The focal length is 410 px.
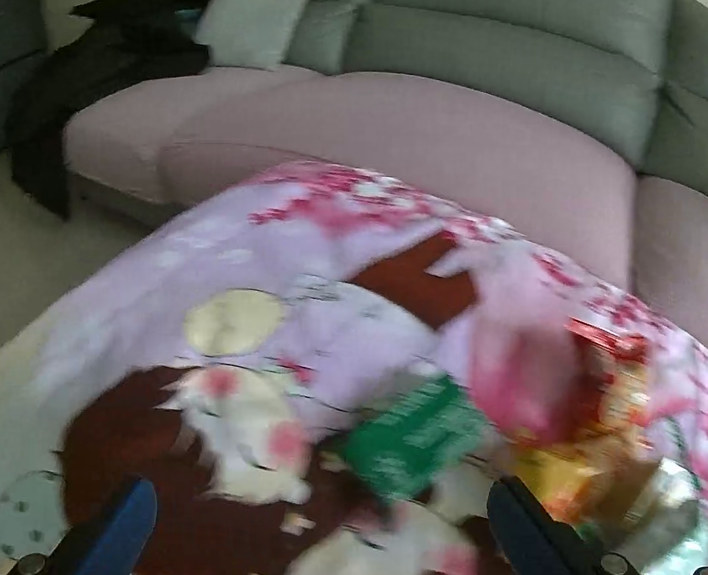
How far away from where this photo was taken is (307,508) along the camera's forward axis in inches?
6.71

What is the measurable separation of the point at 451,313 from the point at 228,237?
0.601 feet

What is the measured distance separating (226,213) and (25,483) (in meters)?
0.27

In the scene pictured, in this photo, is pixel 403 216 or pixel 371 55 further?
pixel 371 55

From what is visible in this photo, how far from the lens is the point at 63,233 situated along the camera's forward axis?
114.6 centimetres

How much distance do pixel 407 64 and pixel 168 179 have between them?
0.60 m

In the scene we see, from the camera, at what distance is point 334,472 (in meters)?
0.18

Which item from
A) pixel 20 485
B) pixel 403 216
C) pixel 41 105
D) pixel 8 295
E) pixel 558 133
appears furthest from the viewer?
pixel 8 295

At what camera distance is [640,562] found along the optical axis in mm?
106

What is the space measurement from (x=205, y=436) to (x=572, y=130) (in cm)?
81.9

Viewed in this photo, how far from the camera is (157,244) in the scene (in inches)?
12.29

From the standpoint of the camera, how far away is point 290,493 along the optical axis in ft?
0.57

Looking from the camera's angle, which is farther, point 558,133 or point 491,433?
point 558,133

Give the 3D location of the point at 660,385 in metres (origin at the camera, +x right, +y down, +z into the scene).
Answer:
(0.228, 0.057, 0.228)

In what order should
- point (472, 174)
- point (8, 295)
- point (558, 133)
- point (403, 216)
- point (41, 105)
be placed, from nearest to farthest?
point (403, 216) < point (472, 174) < point (558, 133) < point (41, 105) < point (8, 295)

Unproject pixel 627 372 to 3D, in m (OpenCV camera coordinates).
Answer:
(0.153, 0.038, 0.184)

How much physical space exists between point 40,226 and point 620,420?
1767 mm

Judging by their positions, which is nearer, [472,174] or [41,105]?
[472,174]

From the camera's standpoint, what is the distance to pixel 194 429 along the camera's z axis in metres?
0.19

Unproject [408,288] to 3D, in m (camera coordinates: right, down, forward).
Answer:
(0.037, 0.000, 0.274)

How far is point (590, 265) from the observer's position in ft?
1.20

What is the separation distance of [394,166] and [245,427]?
0.36 meters

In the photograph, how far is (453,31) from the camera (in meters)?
0.79
